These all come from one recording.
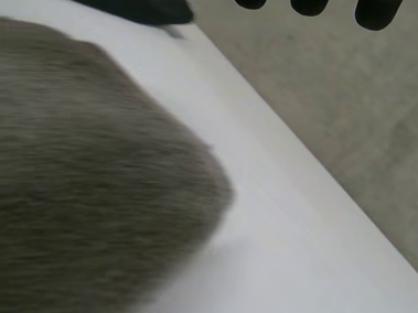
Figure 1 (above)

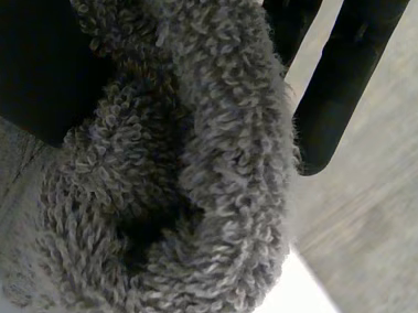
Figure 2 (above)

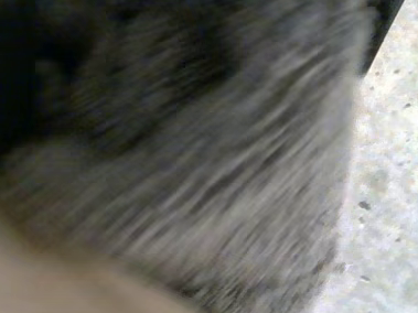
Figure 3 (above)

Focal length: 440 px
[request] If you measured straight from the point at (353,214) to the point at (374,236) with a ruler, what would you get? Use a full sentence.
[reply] In the real scene, the point at (353,214) and the point at (374,236) are separated by 0.034 metres, point to point.
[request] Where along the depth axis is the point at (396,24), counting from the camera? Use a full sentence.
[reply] The picture puts the point at (396,24) at a depth of 0.522 metres.
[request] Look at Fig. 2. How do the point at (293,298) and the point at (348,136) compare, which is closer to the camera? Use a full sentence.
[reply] Between the point at (293,298) and the point at (348,136), the one that comes first in depth is the point at (293,298).
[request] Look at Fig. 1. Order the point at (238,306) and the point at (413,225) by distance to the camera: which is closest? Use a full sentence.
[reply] Between the point at (238,306) and the point at (413,225), the one that comes first in depth is the point at (238,306).
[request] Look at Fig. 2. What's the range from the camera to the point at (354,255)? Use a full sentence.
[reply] The distance between the camera and the point at (354,255) comes out to 0.578 metres.
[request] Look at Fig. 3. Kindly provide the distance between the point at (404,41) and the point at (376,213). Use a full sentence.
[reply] Taking depth into account, the point at (404,41) and the point at (376,213) are 0.202 metres apart.
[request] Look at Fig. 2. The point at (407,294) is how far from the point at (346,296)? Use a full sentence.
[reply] The point at (407,294) lies at a distance from the point at (346,296) of about 0.070 metres.
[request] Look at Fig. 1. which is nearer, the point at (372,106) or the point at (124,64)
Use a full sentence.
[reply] Between the point at (372,106) and the point at (124,64), the one more in the foreground is the point at (124,64).
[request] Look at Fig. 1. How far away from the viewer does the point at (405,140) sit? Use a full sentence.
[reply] The distance between the lens and the point at (405,140) is 0.619 metres.
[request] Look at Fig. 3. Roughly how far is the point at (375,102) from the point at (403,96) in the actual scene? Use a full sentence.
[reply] The direct distance between the point at (375,102) and the point at (403,96) works out to 0.033 metres.
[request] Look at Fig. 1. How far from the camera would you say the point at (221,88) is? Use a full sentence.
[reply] The z-distance from the camera to the point at (221,88) is 0.615 metres.
